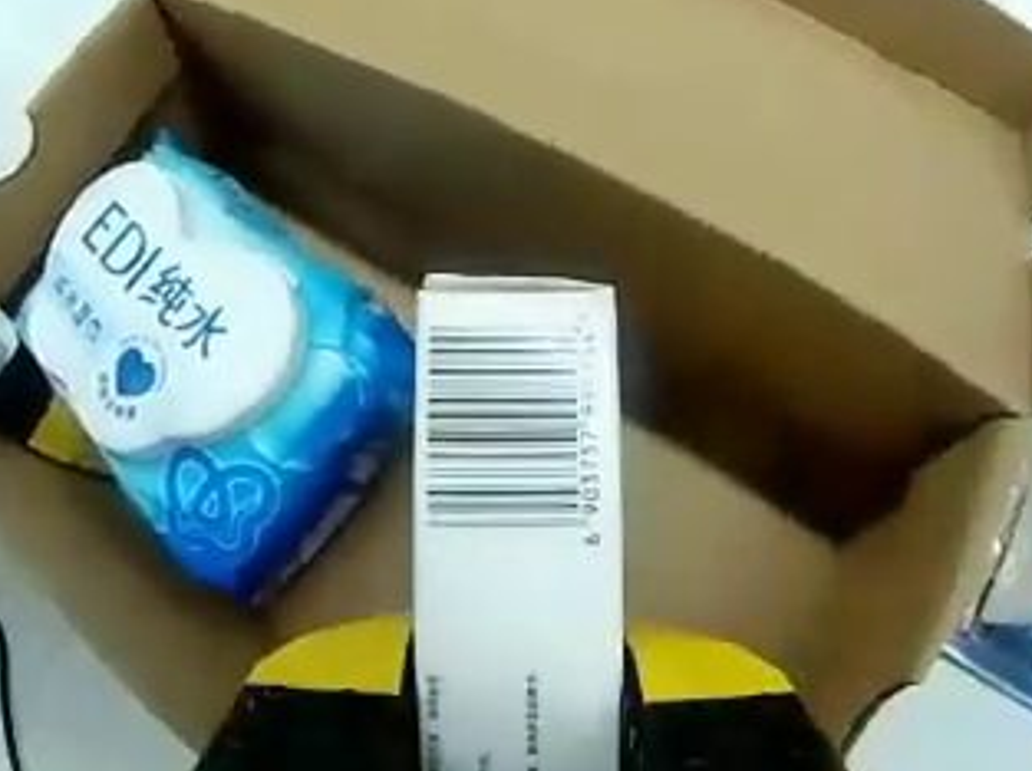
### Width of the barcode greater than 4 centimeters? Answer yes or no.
no

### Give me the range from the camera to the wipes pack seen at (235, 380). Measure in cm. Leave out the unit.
16.9

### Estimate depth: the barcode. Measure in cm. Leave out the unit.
10.1

